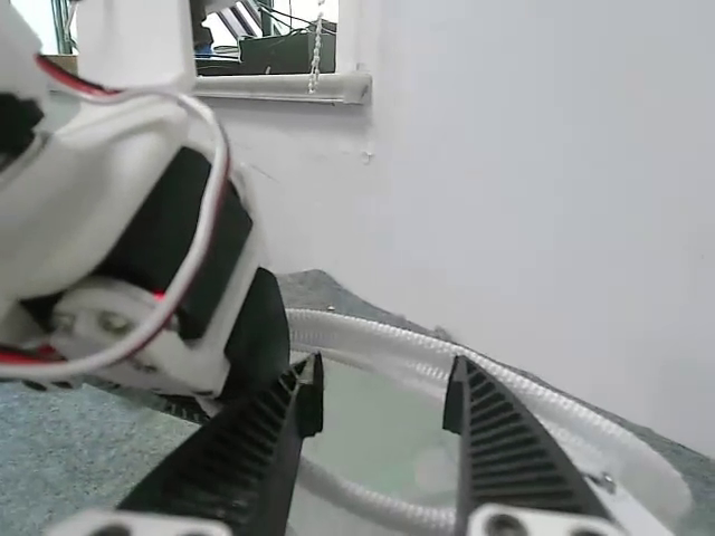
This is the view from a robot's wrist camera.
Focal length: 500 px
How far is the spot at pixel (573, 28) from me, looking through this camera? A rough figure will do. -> 16 in.
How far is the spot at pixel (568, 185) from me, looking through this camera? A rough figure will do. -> 17 in.
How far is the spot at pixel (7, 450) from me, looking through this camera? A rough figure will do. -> 15 in.
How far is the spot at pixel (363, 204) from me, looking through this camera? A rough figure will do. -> 24 in.
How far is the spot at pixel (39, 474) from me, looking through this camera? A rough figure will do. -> 14 in.
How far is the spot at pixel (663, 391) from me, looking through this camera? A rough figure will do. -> 16 in.
